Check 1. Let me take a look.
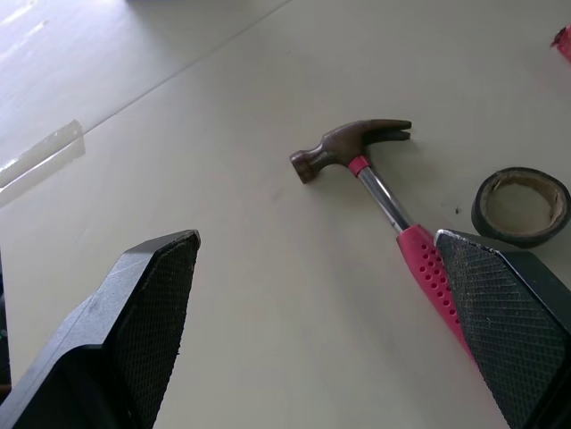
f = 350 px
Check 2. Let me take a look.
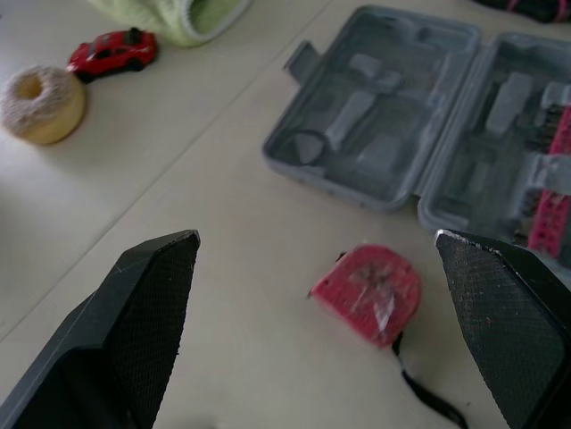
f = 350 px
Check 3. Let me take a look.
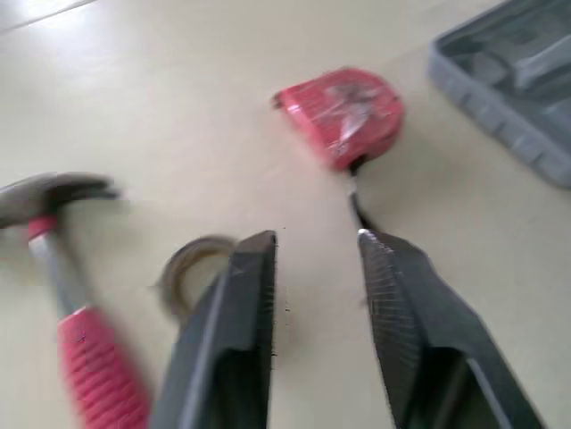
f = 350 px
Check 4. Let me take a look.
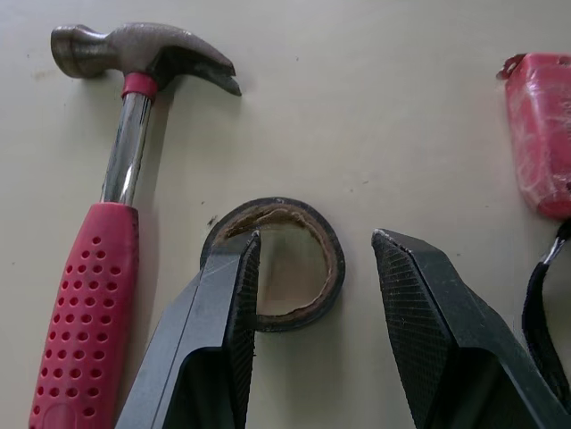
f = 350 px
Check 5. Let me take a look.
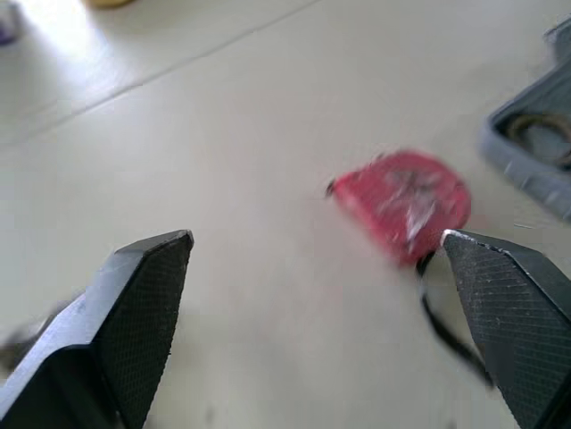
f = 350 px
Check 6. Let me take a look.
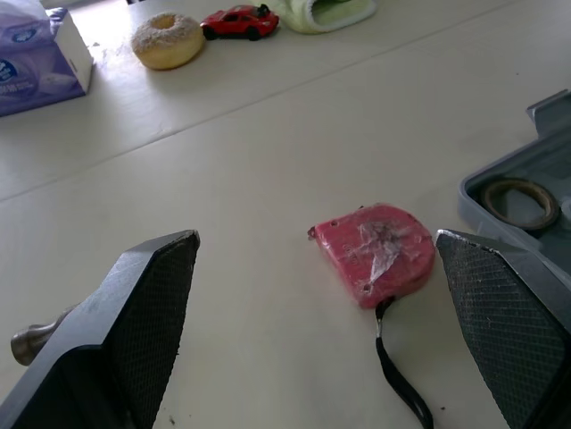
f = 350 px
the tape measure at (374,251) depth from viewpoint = 7.5 in
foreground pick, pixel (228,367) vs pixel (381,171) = pixel (228,367)
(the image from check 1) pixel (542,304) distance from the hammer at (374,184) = 5.7 in
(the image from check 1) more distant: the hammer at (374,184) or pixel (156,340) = the hammer at (374,184)
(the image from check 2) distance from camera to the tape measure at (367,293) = 8.6 in
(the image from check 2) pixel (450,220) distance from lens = 9.2 in
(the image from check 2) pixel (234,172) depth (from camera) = 11.8 in
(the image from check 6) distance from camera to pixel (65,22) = 14.8 in
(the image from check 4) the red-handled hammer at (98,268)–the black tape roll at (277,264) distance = 2.1 in
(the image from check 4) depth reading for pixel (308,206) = 4.6 in
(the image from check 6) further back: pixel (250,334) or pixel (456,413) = pixel (250,334)
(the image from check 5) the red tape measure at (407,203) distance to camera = 6.7 in
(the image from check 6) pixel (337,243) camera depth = 7.9 in
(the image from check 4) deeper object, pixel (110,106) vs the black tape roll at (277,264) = pixel (110,106)
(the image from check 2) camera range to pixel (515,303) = 2.6 in
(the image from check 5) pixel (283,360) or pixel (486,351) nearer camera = pixel (486,351)
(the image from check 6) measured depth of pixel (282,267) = 8.3 in
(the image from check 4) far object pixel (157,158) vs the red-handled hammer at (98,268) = pixel (157,158)
